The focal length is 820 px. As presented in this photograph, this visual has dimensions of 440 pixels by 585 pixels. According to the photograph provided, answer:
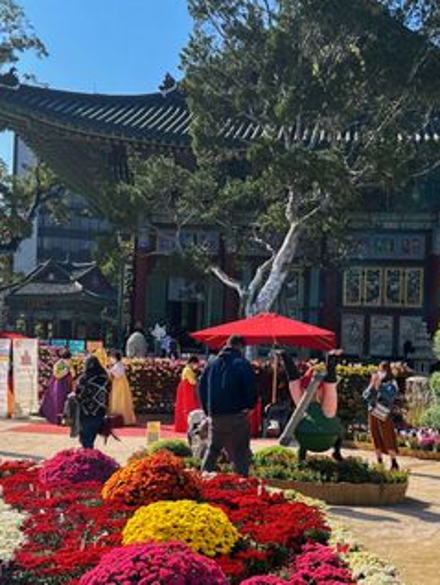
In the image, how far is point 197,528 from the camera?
208 inches

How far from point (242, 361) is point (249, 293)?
42.5ft

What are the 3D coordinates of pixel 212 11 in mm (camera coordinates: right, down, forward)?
(-141, -6572, 20206)

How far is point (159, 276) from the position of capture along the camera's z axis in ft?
91.8

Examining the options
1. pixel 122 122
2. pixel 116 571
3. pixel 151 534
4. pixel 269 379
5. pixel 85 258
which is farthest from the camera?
pixel 85 258

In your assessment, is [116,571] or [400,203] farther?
[400,203]

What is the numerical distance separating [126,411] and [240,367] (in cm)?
852

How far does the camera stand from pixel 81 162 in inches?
1025

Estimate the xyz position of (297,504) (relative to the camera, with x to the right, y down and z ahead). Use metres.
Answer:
(0.66, 1.82, 6.84)

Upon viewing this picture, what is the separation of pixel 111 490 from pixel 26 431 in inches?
356

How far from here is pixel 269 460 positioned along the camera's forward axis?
9.56m

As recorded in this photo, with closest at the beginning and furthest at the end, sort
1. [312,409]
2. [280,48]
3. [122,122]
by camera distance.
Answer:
[312,409], [280,48], [122,122]

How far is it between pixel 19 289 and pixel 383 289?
1902cm

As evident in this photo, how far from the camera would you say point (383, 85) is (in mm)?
19208

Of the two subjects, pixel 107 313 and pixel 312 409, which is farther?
pixel 107 313

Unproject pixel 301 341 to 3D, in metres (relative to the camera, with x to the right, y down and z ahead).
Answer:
(1.46, 0.89, 14.70)

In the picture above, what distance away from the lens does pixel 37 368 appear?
18.7m

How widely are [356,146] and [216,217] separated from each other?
13.0ft

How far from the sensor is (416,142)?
20.9m

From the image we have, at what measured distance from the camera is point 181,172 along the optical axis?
21.0 m

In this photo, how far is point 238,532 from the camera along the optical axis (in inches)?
229

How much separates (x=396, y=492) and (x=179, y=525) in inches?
171

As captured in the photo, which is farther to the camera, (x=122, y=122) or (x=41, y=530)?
(x=122, y=122)
